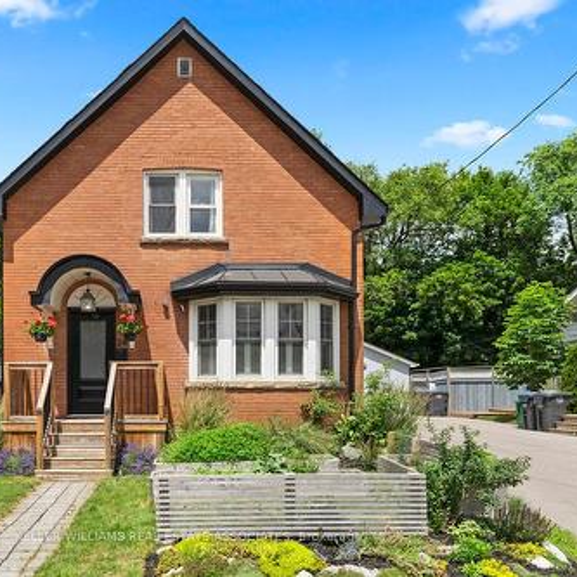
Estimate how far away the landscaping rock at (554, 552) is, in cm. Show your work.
Endpoints: (543, 541), (569, 564)
Physical size ~ 36.6 cm
Size in pixels = sqrt((569 - 543)**2 + (564 - 541)**2) = 35 px
Focal length ~ 790 px
Depth = focal length * physical size / size in pixels = 790 * 36.6 / 35 = 826.1 cm
